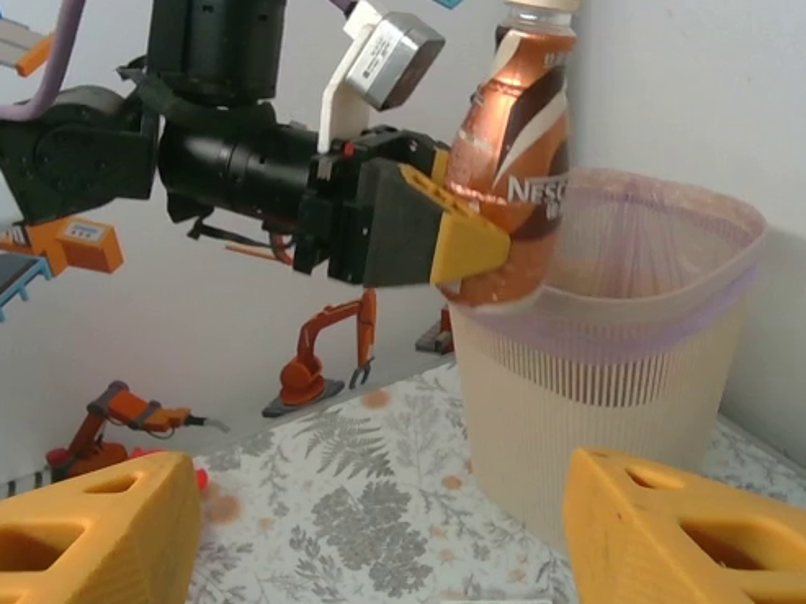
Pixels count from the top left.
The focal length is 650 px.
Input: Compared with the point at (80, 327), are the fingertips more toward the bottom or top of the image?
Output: Bottom.
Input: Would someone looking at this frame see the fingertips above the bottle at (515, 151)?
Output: No.
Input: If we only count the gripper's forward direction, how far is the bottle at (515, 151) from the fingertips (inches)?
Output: 8.5 inches.
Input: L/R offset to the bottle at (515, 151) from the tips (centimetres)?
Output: Right: 6.3 centimetres.
